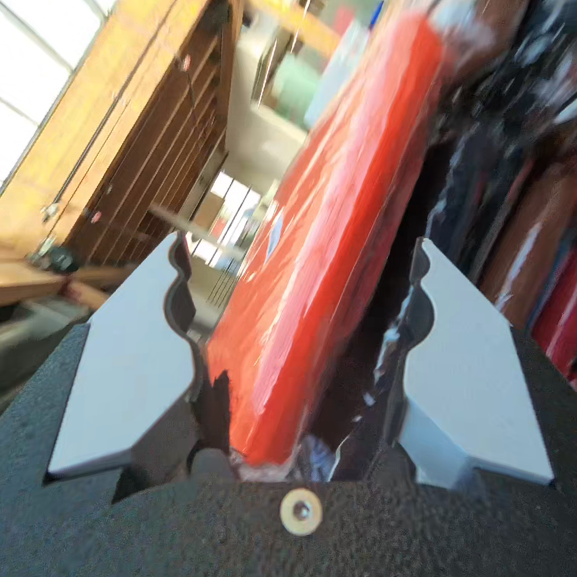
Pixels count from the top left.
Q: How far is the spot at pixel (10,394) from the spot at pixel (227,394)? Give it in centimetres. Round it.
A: 524 centimetres
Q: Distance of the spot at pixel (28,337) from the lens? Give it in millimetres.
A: 3512 millimetres
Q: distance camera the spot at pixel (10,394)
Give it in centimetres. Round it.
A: 423 centimetres
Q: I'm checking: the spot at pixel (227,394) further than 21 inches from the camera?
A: No
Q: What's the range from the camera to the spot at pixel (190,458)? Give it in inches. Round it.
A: 3 inches
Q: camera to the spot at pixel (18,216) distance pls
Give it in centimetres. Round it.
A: 445 centimetres
